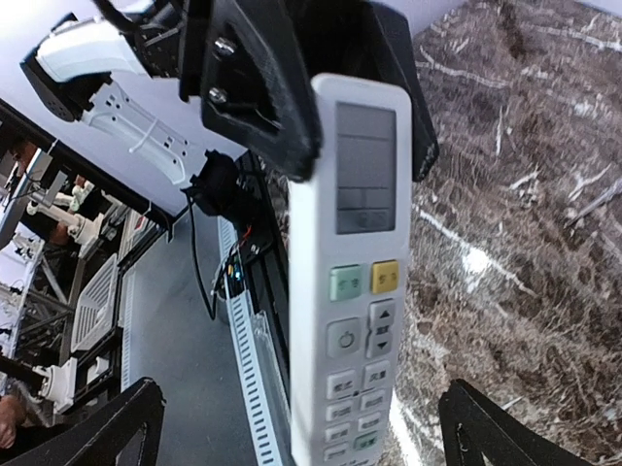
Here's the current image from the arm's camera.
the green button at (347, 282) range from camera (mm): 95
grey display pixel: (363, 164)
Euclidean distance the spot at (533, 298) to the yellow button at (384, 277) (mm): 261
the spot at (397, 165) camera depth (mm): 95
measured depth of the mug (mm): not found
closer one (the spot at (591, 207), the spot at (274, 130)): spot at (274, 130)
